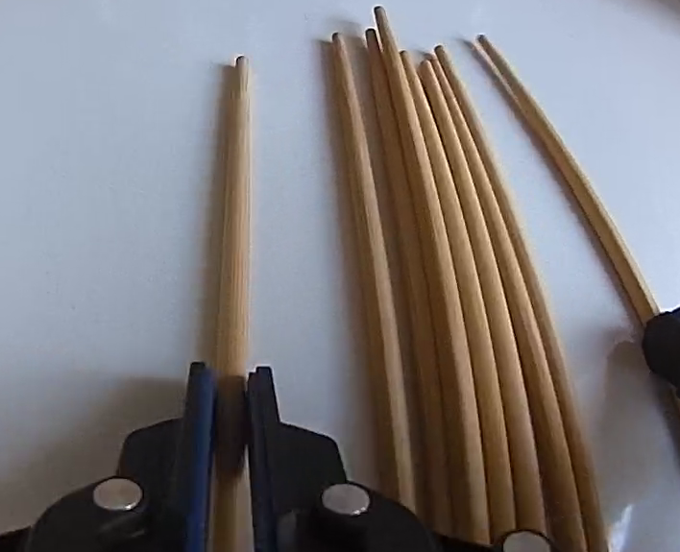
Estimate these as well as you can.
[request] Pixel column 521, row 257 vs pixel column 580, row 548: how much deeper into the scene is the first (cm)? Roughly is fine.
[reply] 5
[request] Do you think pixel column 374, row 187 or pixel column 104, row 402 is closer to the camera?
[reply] pixel column 104, row 402
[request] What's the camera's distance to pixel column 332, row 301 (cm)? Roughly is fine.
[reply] 15
